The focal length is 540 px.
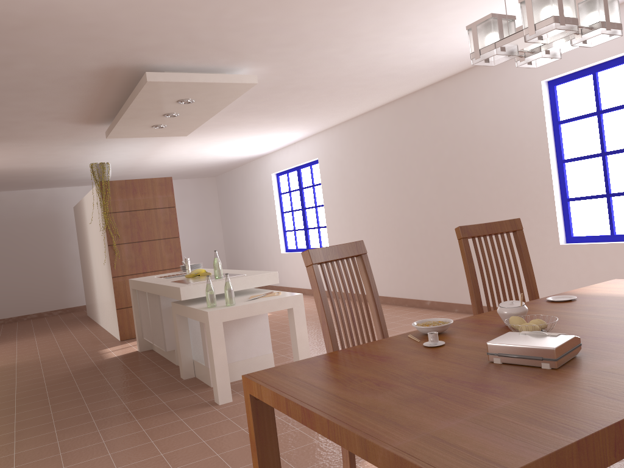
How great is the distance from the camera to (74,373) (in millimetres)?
5240

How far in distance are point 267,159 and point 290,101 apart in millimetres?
3974

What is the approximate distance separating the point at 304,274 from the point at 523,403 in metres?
7.97

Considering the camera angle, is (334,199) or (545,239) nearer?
(545,239)

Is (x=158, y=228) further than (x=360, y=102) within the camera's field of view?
Yes

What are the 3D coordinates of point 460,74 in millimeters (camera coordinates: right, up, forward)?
(1510, 1628, 5499)

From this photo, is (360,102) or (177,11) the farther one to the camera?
(360,102)

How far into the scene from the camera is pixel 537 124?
15.7ft

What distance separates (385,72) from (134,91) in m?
2.30

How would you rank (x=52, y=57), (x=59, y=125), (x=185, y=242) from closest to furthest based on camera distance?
(x=52, y=57), (x=59, y=125), (x=185, y=242)

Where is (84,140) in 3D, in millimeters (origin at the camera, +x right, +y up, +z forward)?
(-2755, 1132, 6542)

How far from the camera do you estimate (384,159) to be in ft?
22.2

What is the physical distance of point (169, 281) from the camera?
4812 millimetres

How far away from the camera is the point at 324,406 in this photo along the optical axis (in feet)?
3.97

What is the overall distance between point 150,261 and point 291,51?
379 centimetres

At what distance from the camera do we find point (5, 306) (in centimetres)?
1023

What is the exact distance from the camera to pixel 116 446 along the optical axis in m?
3.16

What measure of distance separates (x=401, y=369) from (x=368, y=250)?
5.91 metres

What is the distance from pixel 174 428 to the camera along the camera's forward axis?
335 centimetres

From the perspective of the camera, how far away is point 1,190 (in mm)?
10116

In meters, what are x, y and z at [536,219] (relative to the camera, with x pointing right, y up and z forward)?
(2.03, 0.14, 4.90)

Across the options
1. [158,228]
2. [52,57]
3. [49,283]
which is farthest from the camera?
[49,283]

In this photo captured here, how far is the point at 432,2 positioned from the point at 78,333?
670 centimetres
